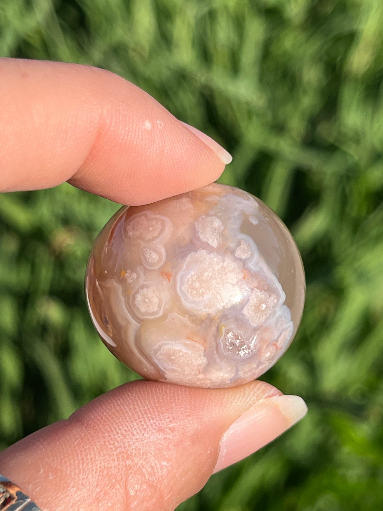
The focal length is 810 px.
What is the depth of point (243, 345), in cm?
12.0
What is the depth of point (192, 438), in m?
0.12
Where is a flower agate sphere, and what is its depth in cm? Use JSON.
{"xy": [197, 287], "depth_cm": 11.7}
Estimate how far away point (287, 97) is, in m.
0.17
